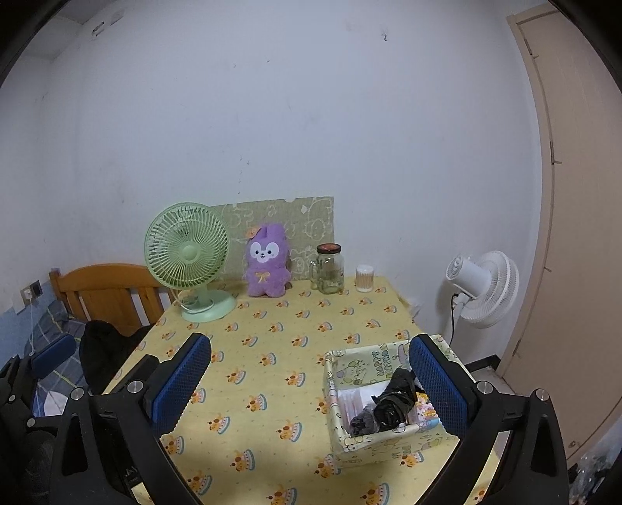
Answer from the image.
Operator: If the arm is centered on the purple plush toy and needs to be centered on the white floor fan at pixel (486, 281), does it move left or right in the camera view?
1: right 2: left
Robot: 1
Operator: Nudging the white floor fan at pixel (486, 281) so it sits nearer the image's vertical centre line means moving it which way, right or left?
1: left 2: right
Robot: 1
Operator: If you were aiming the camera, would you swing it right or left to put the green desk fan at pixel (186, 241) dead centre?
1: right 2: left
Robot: 2
